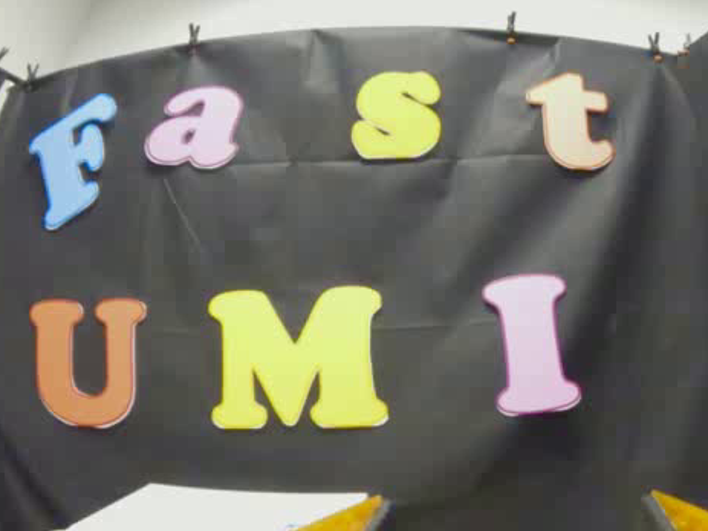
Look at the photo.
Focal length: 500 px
> Need the closer of the spot at 467,491 and the spot at 665,107 to the camera.
The spot at 467,491 is the nearer one.
> Measure the spot at 575,68 to the spot at 643,216, straight line.
About 46.6 cm apart.
> Say the depth of the spot at 643,216.
94.2 cm or so.
> distance from camera to the spot at 323,192?
I'd say 101.9 cm.
